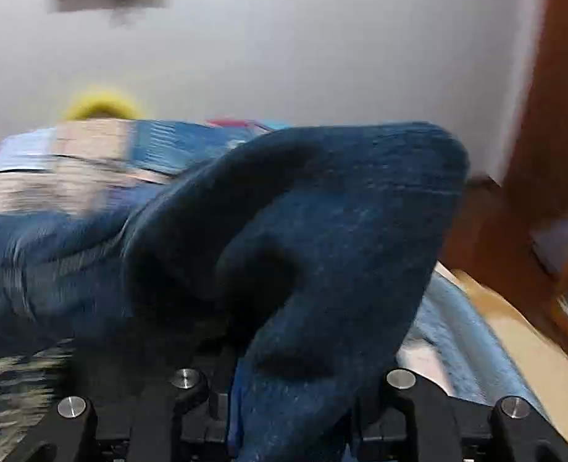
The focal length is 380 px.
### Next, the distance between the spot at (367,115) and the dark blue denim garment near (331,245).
1.693 m

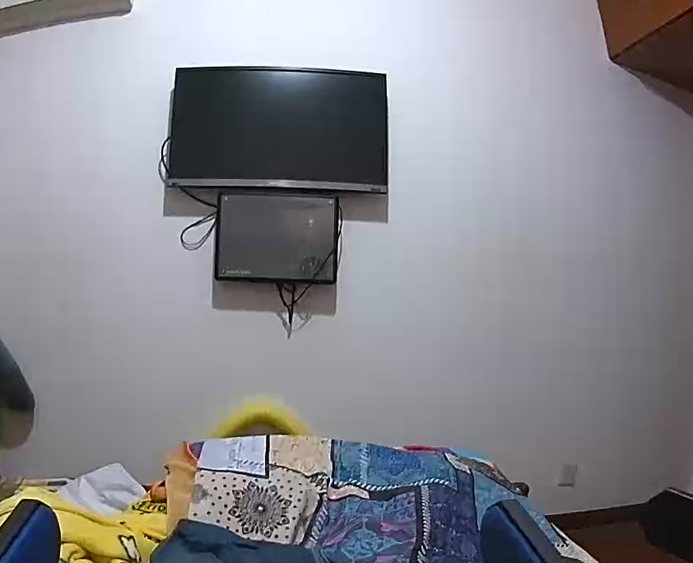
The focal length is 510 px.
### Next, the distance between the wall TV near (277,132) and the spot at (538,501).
1.740 m

